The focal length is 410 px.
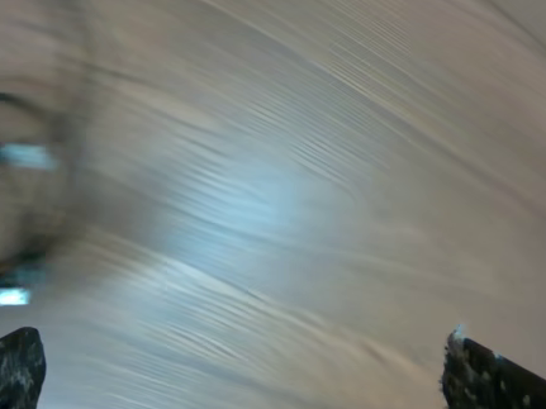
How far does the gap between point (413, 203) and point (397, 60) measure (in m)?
0.14

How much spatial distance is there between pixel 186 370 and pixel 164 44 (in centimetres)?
27.4

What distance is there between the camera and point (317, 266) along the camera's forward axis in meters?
0.38

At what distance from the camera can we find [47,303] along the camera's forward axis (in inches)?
12.10

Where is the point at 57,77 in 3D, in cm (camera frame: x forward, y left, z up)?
(30.8, 16.6, 9.8)

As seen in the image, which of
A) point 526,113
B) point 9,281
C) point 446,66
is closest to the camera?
point 9,281

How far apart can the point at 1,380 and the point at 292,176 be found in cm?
31.2

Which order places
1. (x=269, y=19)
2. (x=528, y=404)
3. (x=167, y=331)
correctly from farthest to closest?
(x=269, y=19), (x=167, y=331), (x=528, y=404)

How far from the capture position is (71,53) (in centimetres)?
31.1

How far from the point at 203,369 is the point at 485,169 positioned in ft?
1.15

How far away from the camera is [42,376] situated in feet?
0.30

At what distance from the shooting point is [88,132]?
1.035ft

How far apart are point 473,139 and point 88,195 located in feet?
1.25

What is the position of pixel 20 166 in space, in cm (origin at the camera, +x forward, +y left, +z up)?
(29.9, 19.1, 2.9)

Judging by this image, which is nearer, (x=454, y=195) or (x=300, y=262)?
(x=300, y=262)

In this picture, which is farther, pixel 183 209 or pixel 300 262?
pixel 300 262

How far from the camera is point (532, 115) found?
469 millimetres

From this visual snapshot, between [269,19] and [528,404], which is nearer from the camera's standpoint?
[528,404]

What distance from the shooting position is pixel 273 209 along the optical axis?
368 millimetres

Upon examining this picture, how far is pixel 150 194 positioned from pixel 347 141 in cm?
18.8

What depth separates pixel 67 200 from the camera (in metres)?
0.31

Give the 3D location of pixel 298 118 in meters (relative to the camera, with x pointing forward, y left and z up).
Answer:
(0.376, -0.022, 0.078)

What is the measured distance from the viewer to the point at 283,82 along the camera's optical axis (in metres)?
0.37
